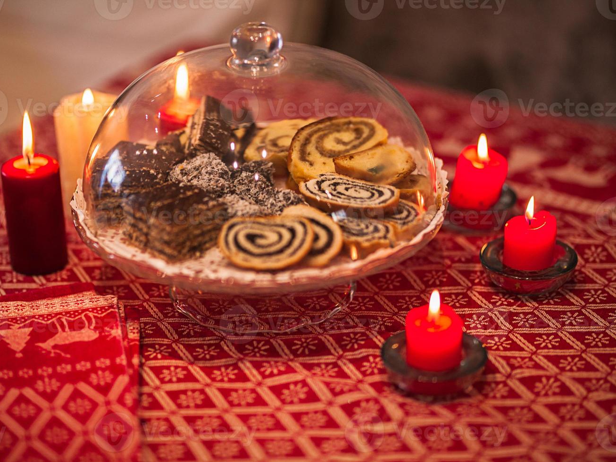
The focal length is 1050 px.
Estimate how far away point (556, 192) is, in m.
1.028
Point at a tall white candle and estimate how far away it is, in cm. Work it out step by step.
Pixel: (78, 134)
Endpoints: (65, 211), (87, 88)
Apparent size = sqrt((87 - 65)^2 + (211 - 88)^2) = 125 px
Actual size ≈ 11.7 cm
Depth = focal length * actual size / apparent size = 1050 * 11.7 / 125 = 98.3 cm
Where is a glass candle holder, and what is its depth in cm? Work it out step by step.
Pixel: (433, 378)
Endpoints: (385, 365), (482, 369)
Apparent size = sqrt((482 - 385)^2 + (369 - 365)^2) = 97 px
Actual size ≈ 6.9 cm
Depth = focal length * actual size / apparent size = 1050 * 6.9 / 97 = 74.7 cm
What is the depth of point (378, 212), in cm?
79.3
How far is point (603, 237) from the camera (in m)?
0.949
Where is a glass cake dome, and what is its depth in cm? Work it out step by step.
Pixel: (258, 169)
Endpoints: (83, 177), (441, 163)
Apparent size = sqrt((441 - 83)^2 + (177 - 163)^2) = 358 px
Actual size ≈ 28.6 cm
Depth = focal length * actual size / apparent size = 1050 * 28.6 / 358 = 83.9 cm
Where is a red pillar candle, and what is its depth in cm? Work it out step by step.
Pixel: (33, 210)
Endpoints: (25, 113), (40, 274)
Apparent size = sqrt((40 - 25)^2 + (274 - 113)^2) = 162 px
Actual size ≈ 13.7 cm
Depth = focal length * actual size / apparent size = 1050 * 13.7 / 162 = 88.8 cm
